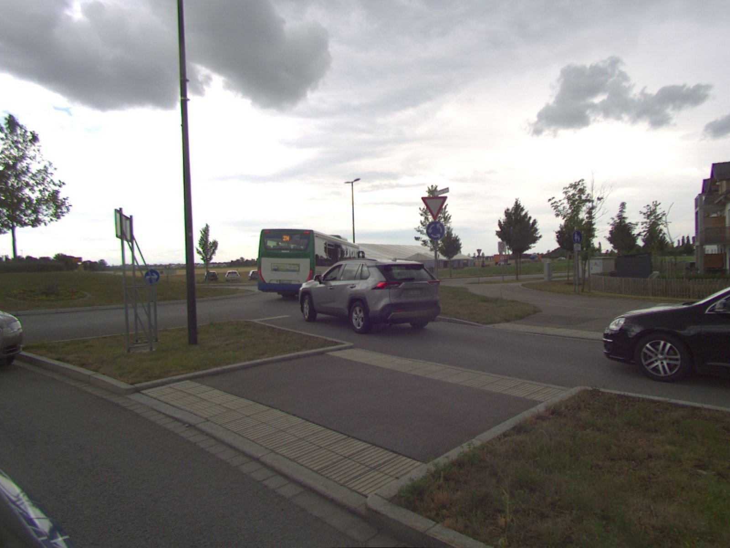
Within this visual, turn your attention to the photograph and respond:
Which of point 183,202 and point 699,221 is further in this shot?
point 699,221

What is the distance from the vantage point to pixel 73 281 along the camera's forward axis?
2162 centimetres

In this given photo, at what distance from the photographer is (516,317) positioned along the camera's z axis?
41.3 feet

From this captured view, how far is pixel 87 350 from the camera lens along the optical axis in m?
8.20

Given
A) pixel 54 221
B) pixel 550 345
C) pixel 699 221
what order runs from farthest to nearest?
pixel 699 221 → pixel 54 221 → pixel 550 345

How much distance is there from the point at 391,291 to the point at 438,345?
1.53 m

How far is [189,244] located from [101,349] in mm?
2317

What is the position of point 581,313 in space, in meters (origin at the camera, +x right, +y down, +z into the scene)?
(6.57, 1.17, 13.53)

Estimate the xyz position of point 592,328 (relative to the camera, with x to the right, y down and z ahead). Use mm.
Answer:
(5216, 1206, 10194)

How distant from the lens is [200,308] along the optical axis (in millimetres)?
16422

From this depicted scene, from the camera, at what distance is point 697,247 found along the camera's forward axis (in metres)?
39.5

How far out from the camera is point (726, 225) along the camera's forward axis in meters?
35.3

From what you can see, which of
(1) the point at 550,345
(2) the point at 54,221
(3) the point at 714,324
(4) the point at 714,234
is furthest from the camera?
(4) the point at 714,234

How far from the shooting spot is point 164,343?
8.70m

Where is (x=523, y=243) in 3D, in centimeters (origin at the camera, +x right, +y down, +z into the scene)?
(1345, -249, 3807)

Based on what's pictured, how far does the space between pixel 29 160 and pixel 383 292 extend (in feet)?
80.4

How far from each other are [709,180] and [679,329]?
43.8m

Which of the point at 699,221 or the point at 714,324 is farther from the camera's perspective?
the point at 699,221

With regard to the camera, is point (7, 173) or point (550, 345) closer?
point (550, 345)

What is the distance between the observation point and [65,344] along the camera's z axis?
29.3ft

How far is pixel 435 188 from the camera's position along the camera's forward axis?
22.6 m

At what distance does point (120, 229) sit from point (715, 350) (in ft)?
28.7

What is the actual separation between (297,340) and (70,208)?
20830 mm
